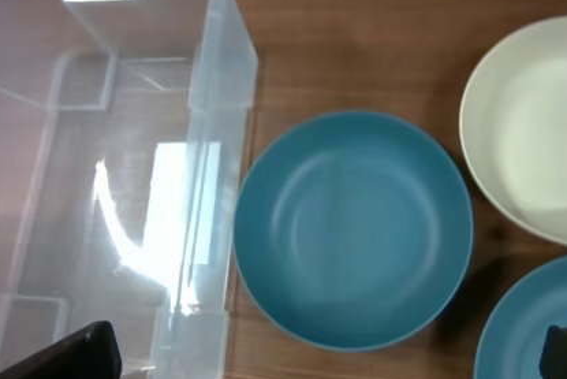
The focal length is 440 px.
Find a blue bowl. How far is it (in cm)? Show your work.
Pixel: (353, 226)
Edges: (234, 231), (472, 231)
Size in pixels = 472 − 234 = 238 px
Actual size ≈ 20.4 cm
Distance from the camera = focal length × actual size ÷ size in pixels = 440 × 20.4 ÷ 238 = 37.7 cm
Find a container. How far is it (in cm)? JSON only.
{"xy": [82, 64], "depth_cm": 50.6}
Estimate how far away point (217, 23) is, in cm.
33.4
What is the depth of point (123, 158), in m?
0.468
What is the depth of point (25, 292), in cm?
44.4
